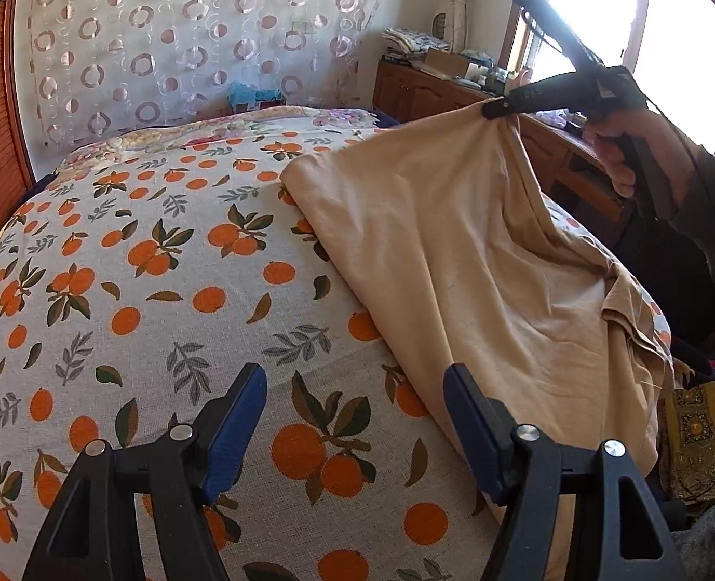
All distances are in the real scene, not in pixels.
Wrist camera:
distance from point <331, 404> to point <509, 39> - 7 ft
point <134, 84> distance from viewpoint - 4 ft
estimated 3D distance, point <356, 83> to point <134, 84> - 5 ft
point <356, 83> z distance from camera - 6 ft
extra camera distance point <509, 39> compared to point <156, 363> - 4 ft
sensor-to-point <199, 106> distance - 5 ft
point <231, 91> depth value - 5 ft
